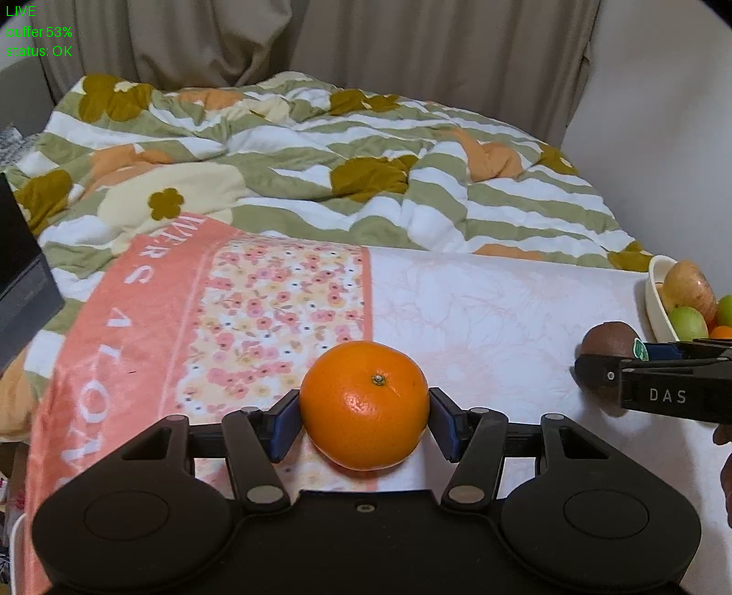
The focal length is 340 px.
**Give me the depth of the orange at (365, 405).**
Seen from the camera, the orange at (365, 405) lies at a depth of 4.8 in.

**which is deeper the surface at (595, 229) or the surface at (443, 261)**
Between the surface at (595, 229) and the surface at (443, 261), the greater distance from the camera belongs to the surface at (595, 229).

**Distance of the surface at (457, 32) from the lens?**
The distance between the camera and the surface at (457, 32) comes out to 34.1 in.

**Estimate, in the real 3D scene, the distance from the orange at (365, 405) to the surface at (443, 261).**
As the crow flies, the orange at (365, 405) to the surface at (443, 261) is 6.3 in.

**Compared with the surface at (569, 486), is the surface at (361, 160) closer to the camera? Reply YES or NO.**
NO

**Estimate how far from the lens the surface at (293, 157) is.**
From the lens, the surface at (293, 157) is about 24.6 in away.

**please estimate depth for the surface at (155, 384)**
The estimated depth of the surface at (155, 384) from the camera is 6.3 in.

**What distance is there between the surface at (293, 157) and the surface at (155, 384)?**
Going straight from the surface at (293, 157) to the surface at (155, 384) covers 23.2 in.

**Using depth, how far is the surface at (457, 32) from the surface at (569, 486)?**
As the crow flies, the surface at (457, 32) to the surface at (569, 486) is 53.8 in.

